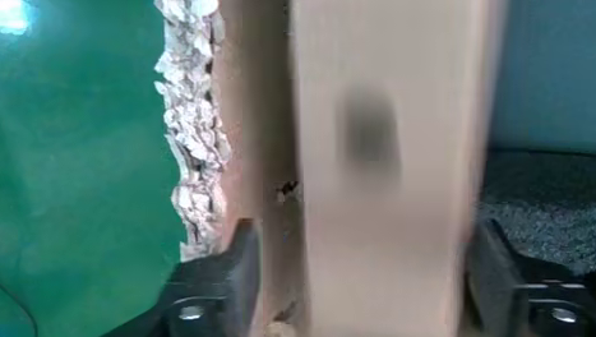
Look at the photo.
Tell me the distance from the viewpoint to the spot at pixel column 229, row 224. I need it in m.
Somewhere near 0.170 meters.
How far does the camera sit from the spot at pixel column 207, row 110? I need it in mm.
It's 160 millimeters away.
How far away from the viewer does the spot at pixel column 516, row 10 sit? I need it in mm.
Looks like 325 millimeters.
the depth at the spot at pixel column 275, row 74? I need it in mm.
It's roughly 192 millimeters from the lens.
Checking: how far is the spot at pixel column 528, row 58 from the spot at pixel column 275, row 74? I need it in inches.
I get 8.0 inches.
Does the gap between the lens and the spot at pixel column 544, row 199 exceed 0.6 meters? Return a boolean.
false
